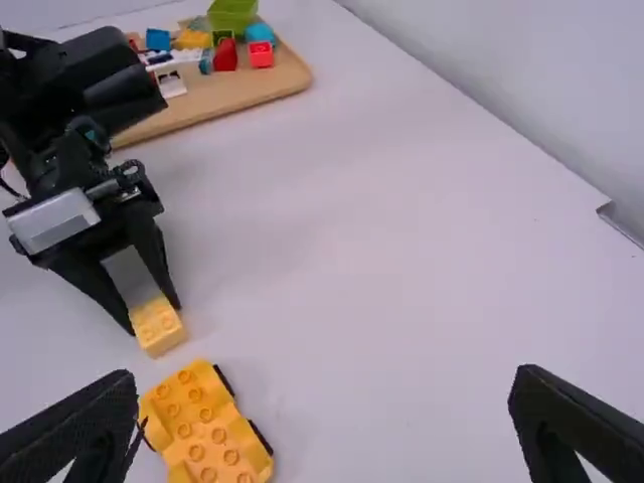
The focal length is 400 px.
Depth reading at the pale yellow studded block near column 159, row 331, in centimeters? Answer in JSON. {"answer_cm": 29.3}
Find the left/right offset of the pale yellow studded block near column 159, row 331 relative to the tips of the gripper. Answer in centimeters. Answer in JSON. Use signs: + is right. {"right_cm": -12.3}
